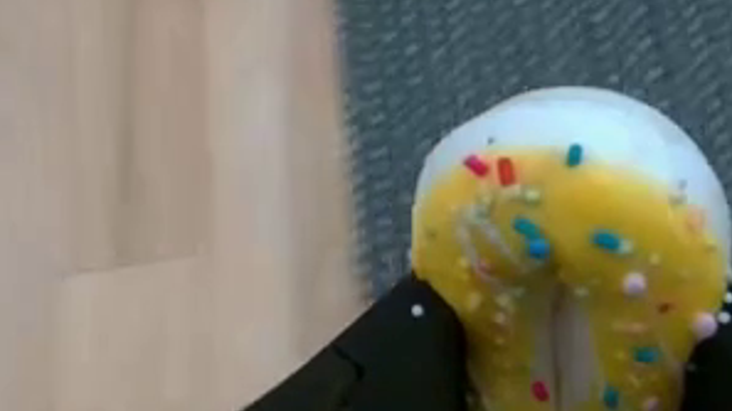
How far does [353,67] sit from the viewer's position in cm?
24.5

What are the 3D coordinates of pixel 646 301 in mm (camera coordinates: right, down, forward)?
(27, 9, 74)

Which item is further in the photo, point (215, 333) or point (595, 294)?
point (215, 333)

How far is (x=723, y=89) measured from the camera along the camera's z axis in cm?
22.0

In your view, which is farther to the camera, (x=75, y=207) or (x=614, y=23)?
(x=75, y=207)

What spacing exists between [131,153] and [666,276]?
20.7 cm

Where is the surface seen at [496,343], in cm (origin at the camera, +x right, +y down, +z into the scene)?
(1.4, 1.4, 8.3)

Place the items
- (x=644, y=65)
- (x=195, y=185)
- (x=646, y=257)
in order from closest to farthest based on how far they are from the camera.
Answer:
1. (x=646, y=257)
2. (x=644, y=65)
3. (x=195, y=185)

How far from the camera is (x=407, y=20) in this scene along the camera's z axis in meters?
0.245

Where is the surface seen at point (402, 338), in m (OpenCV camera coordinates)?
(0.004, 0.013, 0.077)

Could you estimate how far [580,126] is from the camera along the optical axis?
7.3 cm

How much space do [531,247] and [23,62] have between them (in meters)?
0.236

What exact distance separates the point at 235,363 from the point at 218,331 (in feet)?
0.034

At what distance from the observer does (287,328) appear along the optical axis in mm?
231

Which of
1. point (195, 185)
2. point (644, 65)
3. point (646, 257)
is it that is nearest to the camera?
point (646, 257)

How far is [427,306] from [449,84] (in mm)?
160

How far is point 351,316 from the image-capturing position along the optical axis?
0.228 m

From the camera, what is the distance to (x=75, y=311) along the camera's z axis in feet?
0.803

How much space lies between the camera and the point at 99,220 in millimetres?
250

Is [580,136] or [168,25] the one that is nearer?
[580,136]

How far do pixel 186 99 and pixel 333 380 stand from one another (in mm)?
197

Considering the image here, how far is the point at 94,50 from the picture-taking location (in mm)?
265
